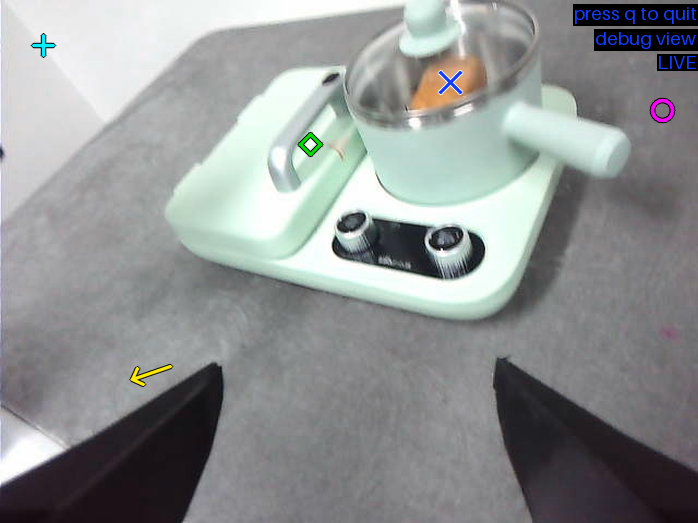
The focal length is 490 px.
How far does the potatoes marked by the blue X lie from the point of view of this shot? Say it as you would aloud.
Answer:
thirty-eight centimetres
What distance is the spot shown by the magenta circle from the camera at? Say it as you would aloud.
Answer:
forty-eight centimetres
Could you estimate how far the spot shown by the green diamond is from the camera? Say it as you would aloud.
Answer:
forty-six centimetres
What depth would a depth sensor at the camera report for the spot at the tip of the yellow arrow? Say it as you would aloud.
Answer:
forty-eight centimetres
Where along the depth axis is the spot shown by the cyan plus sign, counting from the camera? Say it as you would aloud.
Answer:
one hundred forty-three centimetres
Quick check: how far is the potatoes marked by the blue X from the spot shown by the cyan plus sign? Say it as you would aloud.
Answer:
one hundred fifty-three centimetres
